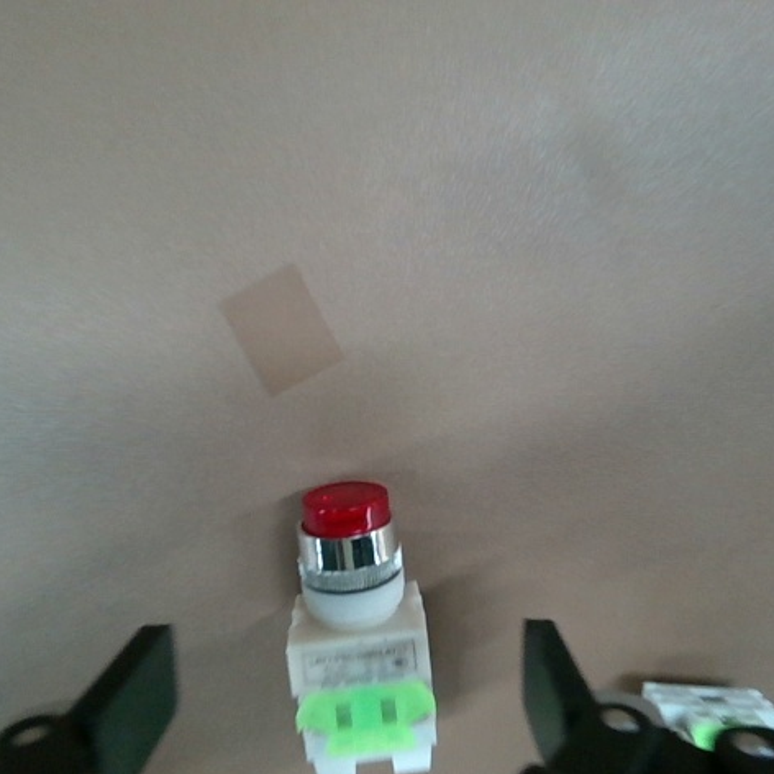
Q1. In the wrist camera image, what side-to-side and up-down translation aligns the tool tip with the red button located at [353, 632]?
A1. Move 0.0 cm right and 0.3 cm up to align with the red button located at [353, 632].

